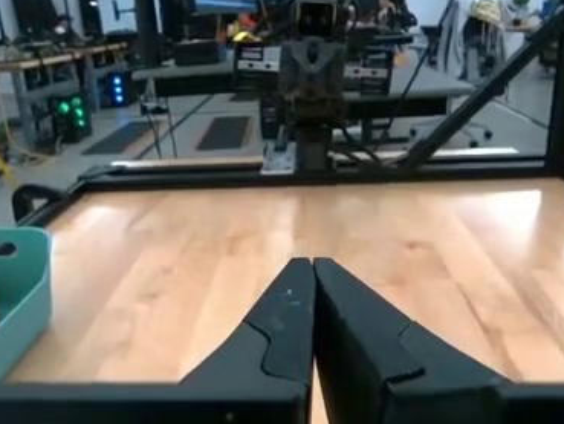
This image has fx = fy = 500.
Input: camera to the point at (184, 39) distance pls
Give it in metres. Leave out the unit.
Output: 1.167
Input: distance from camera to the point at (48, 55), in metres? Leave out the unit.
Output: 4.566
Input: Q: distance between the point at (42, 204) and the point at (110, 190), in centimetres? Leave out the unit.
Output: 11.8
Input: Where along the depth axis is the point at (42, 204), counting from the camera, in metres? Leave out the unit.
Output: 0.676
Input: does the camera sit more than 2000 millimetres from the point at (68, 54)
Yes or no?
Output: yes
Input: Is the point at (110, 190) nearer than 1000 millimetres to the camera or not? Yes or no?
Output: yes
